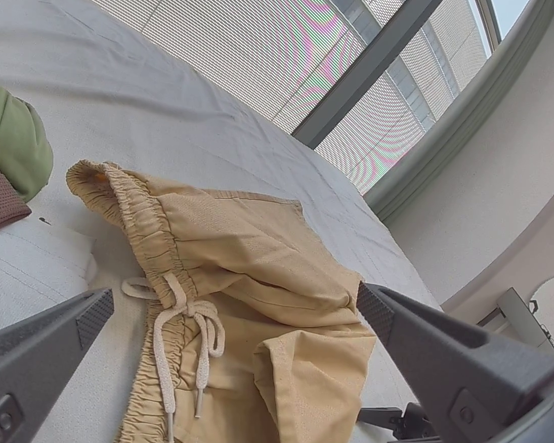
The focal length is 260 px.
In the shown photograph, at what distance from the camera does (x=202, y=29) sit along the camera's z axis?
2.865 ft

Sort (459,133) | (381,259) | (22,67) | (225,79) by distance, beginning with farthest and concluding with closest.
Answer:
(459,133) > (225,79) > (381,259) > (22,67)

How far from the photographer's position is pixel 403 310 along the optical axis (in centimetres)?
8.0

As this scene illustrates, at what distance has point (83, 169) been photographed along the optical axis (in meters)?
0.159

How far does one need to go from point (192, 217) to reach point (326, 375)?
16.8cm

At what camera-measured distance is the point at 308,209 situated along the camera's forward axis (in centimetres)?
63.1

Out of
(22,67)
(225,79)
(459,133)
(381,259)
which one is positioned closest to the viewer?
(22,67)

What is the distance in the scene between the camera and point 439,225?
1672 mm

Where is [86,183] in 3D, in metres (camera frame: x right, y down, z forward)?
(-0.145, -0.023, 0.167)

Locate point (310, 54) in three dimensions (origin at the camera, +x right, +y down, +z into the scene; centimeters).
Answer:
(19.4, -79.9, 111.5)

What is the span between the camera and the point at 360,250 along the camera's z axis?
71.2 cm

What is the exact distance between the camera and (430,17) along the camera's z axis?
3.478 feet

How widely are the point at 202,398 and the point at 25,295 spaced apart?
127 mm

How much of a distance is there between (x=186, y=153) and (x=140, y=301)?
0.267 m

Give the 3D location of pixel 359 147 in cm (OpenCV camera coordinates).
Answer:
(53.0, -44.0, 158.7)

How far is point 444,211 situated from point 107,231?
6.391 ft

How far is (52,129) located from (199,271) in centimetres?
21.8

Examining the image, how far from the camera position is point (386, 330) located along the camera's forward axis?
0.287ft

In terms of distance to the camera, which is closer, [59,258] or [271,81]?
[59,258]

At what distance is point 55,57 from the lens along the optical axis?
0.256 metres

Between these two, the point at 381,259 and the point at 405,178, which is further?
the point at 405,178

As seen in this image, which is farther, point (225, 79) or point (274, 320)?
point (225, 79)

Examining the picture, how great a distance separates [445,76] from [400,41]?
1.917 ft
